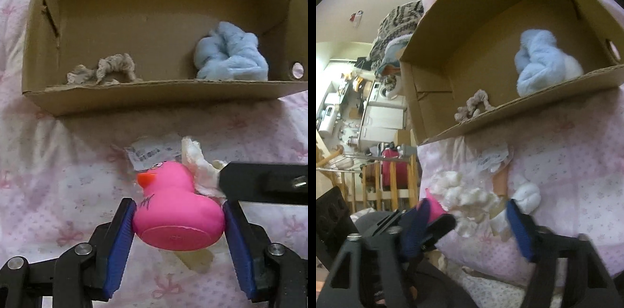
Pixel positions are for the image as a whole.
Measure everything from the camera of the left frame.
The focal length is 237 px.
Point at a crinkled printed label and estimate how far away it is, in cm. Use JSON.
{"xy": [153, 151], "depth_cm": 20.3}
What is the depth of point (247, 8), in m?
0.297
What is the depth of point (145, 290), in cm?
16.3
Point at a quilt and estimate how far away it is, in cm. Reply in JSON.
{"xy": [2, 157], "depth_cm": 17.9}
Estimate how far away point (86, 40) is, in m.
0.235
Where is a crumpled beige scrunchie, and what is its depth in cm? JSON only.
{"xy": [105, 69], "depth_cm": 22.8}
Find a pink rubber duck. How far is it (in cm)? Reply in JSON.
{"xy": [177, 210], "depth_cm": 9.6}
